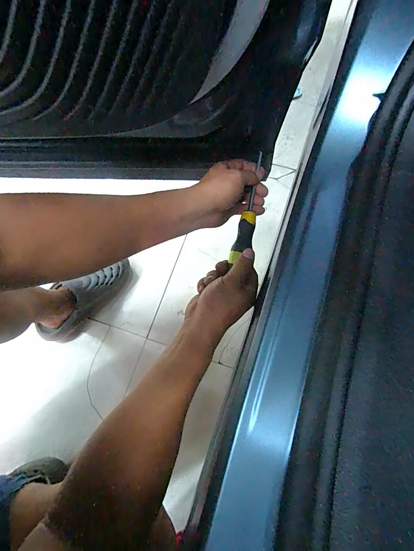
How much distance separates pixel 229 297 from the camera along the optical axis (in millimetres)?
327

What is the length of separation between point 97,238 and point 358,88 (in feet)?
1.041

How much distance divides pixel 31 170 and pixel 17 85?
29.6 cm

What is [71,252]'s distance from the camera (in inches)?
10.97

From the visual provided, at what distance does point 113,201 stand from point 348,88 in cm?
27.9

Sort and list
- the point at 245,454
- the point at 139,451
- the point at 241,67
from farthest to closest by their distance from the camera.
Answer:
the point at 241,67
the point at 139,451
the point at 245,454

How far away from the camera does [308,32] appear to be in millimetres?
296

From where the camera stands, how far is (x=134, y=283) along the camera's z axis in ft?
2.279

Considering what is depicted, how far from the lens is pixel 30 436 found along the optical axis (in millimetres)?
596

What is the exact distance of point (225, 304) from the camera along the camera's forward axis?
0.322m

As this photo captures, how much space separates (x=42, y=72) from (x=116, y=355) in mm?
595

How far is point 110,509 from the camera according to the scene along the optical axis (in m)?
0.233

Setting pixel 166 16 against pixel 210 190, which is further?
pixel 210 190

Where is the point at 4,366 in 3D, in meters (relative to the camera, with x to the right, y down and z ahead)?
(-0.470, 0.211, 0.605)

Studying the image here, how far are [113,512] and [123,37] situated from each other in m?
0.359

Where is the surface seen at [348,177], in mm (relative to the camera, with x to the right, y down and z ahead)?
(146, -102, 275)

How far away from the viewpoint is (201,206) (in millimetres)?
337

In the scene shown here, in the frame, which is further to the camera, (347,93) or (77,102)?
(347,93)

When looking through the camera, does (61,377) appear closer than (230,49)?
No

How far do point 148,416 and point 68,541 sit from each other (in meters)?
0.109

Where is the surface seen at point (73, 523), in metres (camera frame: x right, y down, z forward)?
(-0.117, 0.216, 0.227)

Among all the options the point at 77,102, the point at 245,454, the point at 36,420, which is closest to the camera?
the point at 77,102

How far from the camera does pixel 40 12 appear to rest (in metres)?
0.136
